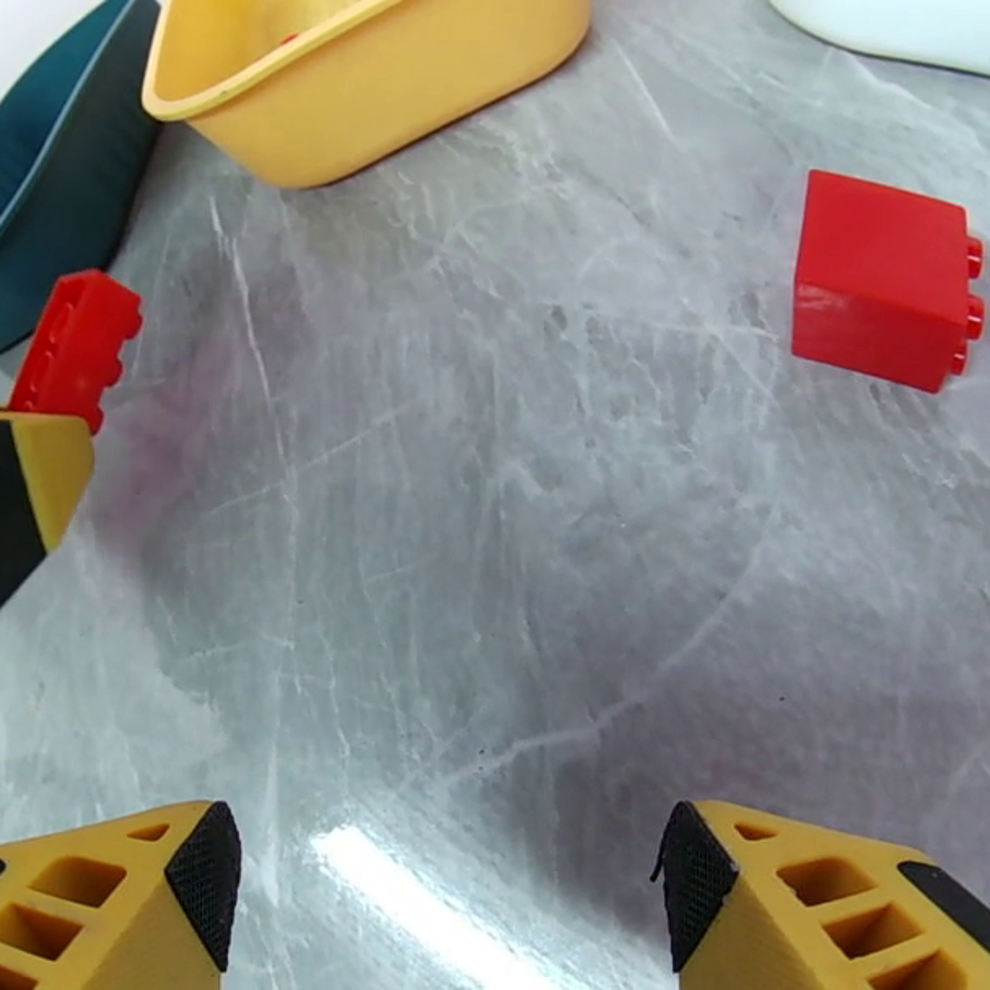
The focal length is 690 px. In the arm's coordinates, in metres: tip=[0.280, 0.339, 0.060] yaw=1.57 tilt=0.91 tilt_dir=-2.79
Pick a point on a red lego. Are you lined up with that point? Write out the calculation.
Red lego: at (884, 306)
Spot straight below the gripper: (554, 806)
Error right in the image ~ 0.082 m
Error up in the image ~ 0.087 m
Image right, in the arm's axes = (cos(yaw), sin(yaw)) = (cos(1.57), sin(1.57)) = (0.001, 1.000)
Image up, in the arm's axes = (-sin(yaw), cos(yaw)) = (-1.000, 0.001)
Move = error right * image right + error up * image up = 0.082 * (0.001, 1.000) + 0.087 * (-1.000, 0.001) = (-0.087, 0.082) m
Target = tip + move = (0.280, 0.339) + (-0.087, 0.082) = (0.193, 0.421) m
Length of the move = sqrt((-0.087)**2 + 0.082**2) = 0.120 m
Lined up (within 0.02 m)? 0.120 >= 0.02, so no
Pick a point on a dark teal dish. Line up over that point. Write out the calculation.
Dark teal dish: at (39, 197)
Spot straight below the gripper: (554, 806)
Error right in the image ~ -0.182 m
Error up in the image ~ 0.213 m
Image right, in the arm's axes = (cos(yaw), sin(yaw)) = (cos(1.57), sin(1.57)) = (0.001, 1.000)
Image up, in the arm's axes = (-sin(yaw), cos(yaw)) = (-1.000, 0.001)
Move = error right * image right + error up * image up = -0.182 * (0.001, 1.000) + 0.213 * (-1.000, 0.001) = (-0.213, -0.182) m
Target = tip + move = (0.280, 0.339) + (-0.213, -0.182) = (0.067, 0.157) m
Length of the move = sqrt((-0.213)**2 + (-0.182)**2) = 0.280 m
Lined up to begin with (within 0.02 m)? 0.280 >= 0.02, so no
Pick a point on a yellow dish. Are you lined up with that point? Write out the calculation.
Yellow dish: at (306, 87)
Spot straight below the gripper: (554, 806)
Error right in the image ~ -0.044 m
Error up in the image ~ 0.187 m
Image right, in the arm's axes = (cos(yaw), sin(yaw)) = (cos(1.57), sin(1.57)) = (0.001, 1.000)
Image up, in the arm's axes = (-sin(yaw), cos(yaw)) = (-1.000, 0.001)
Move = error right * image right + error up * image up = -0.044 * (0.001, 1.000) + 0.187 * (-1.000, 0.001) = (-0.187, -0.044) m
Target = tip + move = (0.280, 0.339) + (-0.187, -0.044) = (0.093, 0.295) m
Length of the move = sqrt((-0.187)**2 + (-0.044)**2) = 0.192 m
Lined up (within 0.02 m)? 0.192 >= 0.02, so no
